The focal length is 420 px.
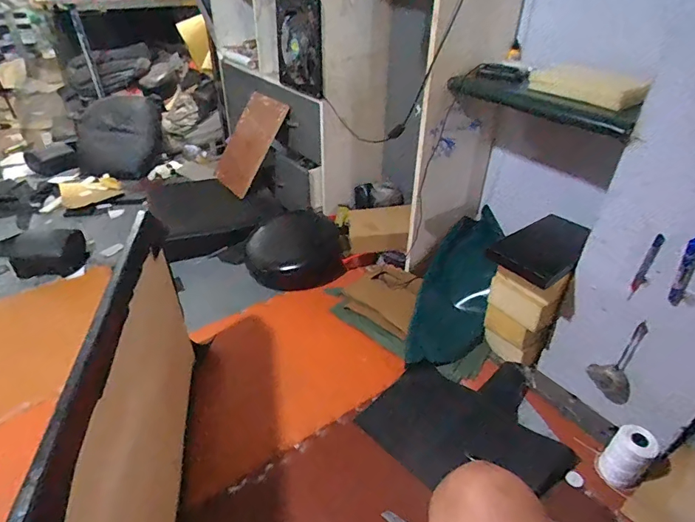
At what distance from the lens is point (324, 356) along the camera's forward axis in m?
1.164

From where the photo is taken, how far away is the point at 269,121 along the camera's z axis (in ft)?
5.297

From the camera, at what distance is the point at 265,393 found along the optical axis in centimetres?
107.1

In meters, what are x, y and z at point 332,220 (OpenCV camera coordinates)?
(-0.054, -0.148, 1.558)

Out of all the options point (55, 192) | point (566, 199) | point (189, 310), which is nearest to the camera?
point (566, 199)

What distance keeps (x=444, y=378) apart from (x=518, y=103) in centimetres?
67.8

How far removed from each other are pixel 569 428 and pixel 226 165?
57.52 inches

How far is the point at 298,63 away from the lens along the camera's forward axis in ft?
4.737

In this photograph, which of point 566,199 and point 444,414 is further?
point 566,199

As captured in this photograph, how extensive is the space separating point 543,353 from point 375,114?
98.1cm

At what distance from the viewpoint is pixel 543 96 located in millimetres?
881

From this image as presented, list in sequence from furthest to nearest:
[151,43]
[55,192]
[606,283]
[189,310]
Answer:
[151,43]
[55,192]
[189,310]
[606,283]

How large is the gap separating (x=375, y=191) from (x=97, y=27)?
148.7 cm

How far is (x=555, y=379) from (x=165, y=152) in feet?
6.187

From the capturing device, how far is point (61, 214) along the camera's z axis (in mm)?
1671

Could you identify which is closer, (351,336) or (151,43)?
(351,336)

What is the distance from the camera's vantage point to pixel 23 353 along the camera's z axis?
3.648ft

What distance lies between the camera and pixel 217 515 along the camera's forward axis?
838 millimetres

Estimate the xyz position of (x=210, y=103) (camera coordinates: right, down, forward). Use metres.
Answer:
(-0.691, -0.793, 2.144)

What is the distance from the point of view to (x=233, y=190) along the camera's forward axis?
5.559ft

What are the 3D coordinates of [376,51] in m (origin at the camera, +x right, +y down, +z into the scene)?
(0.095, -0.688, 1.395)

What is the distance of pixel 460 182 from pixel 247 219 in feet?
2.619

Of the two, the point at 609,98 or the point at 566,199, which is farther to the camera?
the point at 566,199
